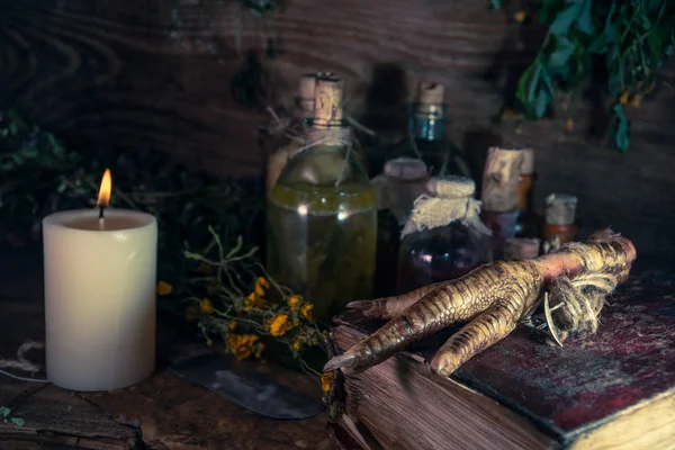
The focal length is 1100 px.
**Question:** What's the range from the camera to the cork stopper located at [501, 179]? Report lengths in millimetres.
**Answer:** 703 millimetres

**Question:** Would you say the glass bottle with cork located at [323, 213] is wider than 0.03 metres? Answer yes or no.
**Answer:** yes

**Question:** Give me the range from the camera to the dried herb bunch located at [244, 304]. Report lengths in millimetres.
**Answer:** 698 millimetres

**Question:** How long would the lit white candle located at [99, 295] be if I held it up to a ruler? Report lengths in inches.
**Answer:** 5.0 inches

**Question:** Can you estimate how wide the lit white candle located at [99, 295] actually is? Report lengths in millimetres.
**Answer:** 64 millimetres

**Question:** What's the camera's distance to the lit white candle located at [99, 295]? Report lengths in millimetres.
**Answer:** 638 millimetres

